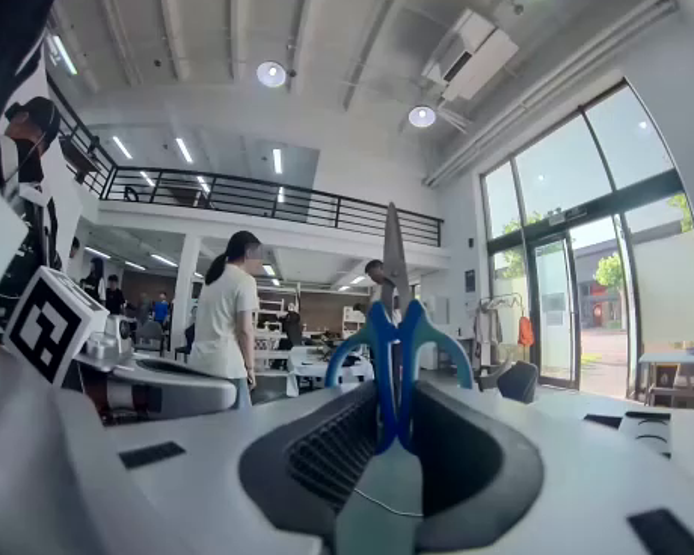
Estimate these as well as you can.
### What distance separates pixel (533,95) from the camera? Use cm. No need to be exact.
239 centimeters

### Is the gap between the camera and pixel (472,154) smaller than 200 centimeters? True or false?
false

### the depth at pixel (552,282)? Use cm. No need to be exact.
266 centimeters

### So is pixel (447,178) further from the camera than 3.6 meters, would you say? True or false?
true

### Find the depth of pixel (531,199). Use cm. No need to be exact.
313 centimeters

